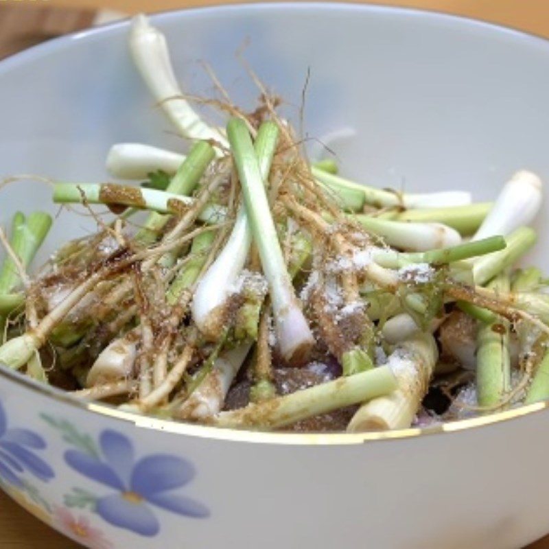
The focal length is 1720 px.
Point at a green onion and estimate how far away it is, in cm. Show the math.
Position in the image: (270, 250)
Endpoints: (233, 118), (301, 361)
Apparent span = sqrt((301 - 233)^2 + (361 - 118)^2) = 252 px
True span: about 7.0 cm
Depth = focal length * true span / apparent span = 1720 * 7.0 / 252 = 47.8 cm
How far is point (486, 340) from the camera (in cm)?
49.2
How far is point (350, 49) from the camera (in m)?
0.61
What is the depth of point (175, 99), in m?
0.59
